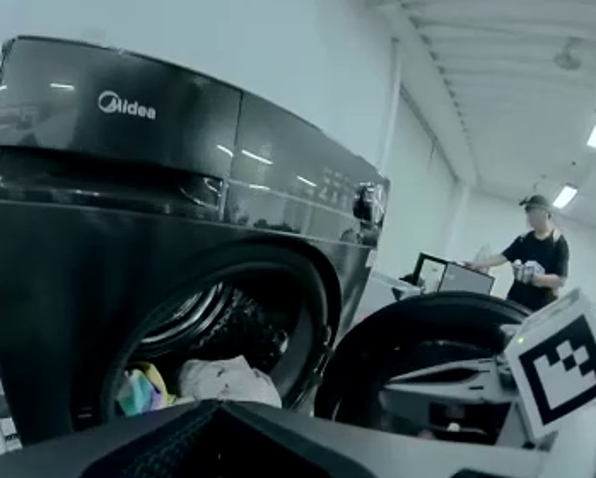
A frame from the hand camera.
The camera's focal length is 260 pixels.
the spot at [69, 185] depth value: 14 cm.
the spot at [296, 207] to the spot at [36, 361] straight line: 33 cm.
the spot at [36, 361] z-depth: 13 cm.
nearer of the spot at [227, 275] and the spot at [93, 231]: The spot at [93, 231].
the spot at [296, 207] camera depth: 32 cm.
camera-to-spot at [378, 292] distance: 154 cm.
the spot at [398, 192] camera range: 273 cm.
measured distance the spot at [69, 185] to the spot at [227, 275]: 18 cm.
